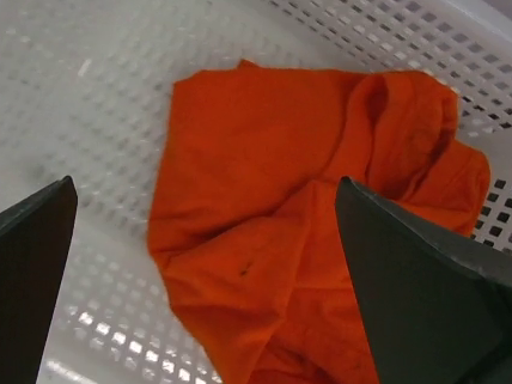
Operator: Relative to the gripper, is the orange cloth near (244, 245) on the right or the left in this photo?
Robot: Right.
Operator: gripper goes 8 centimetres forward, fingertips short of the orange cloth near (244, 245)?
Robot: No.
